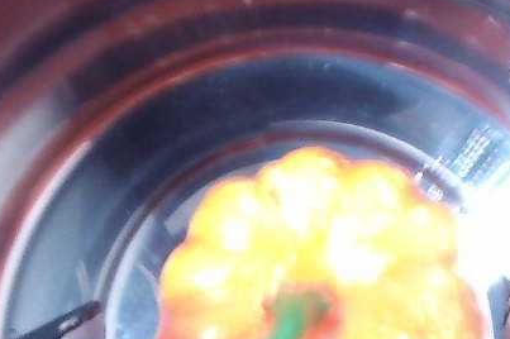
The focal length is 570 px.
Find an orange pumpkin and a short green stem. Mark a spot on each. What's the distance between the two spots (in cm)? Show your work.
Orange pumpkin: pixel (319, 328), depth ≈ 11.6 cm
Short green stem: pixel (298, 310), depth ≈ 10.9 cm
Offset in the image plane ≈ 0.7 cm
Depth offset = 11.6 − 10.9 = 0.7 cm
Total distance = √(offset in the image plane² + depth offset²) = √(0.7² + 0.7²) = 1.0 cm
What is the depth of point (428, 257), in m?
0.120
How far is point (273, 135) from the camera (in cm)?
20.4
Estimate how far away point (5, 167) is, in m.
0.166
